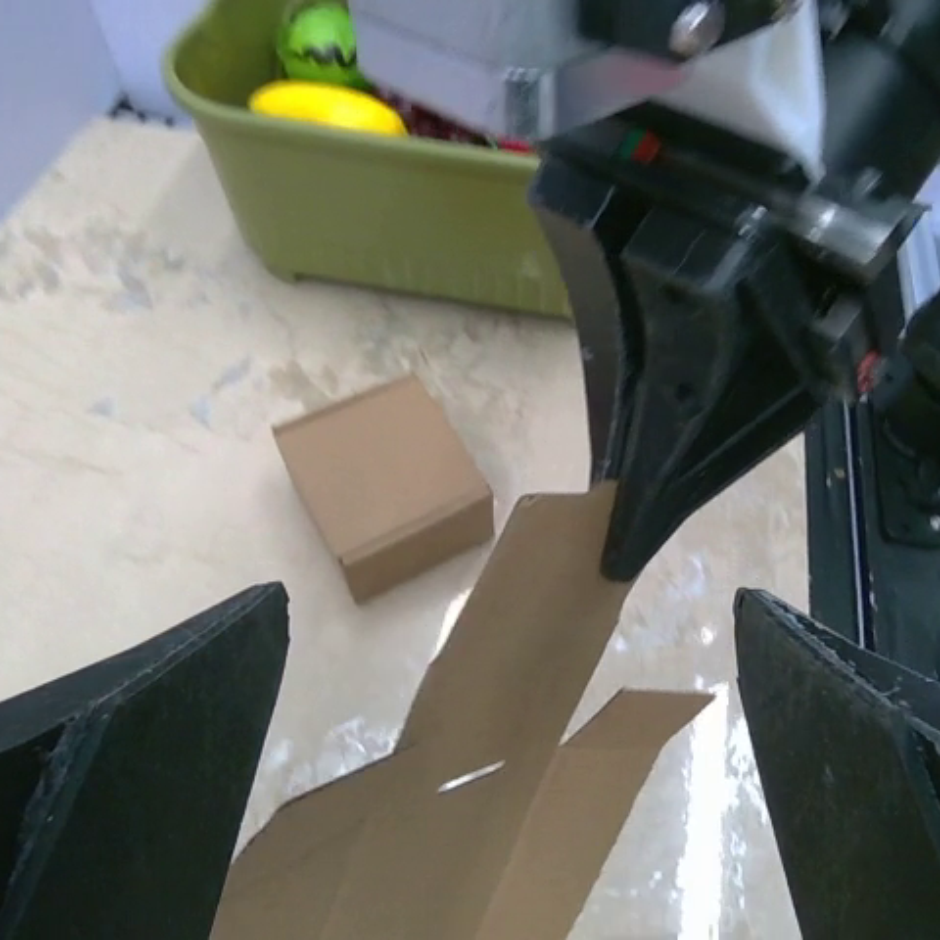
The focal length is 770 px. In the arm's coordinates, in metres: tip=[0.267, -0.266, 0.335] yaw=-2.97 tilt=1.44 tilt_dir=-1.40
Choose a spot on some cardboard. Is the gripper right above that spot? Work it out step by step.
Cardboard: pixel (394, 494)
Going straight down, the gripper lands at: (507, 742)
Error right in the image ~ -0.075 m
Error up in the image ~ 0.190 m
Image right, in the arm's axes = (cos(yaw), sin(yaw)) = (cos(-2.97), sin(-2.97)) = (-0.985, -0.171)
Image up, in the arm's axes = (-sin(yaw), cos(yaw)) = (0.171, -0.985)
Move = error right * image right + error up * image up = -0.075 * (-0.985, -0.171) + 0.190 * (0.171, -0.985) = (0.106, -0.174) m
New position = tip + move = (0.267, -0.266) + (0.106, -0.174) = (0.373, -0.440) m
Length of the move = sqrt(0.106**2 + (-0.174)**2) = 0.204 m
Lined up (within 0.02 m)? 0.204 >= 0.02, so no
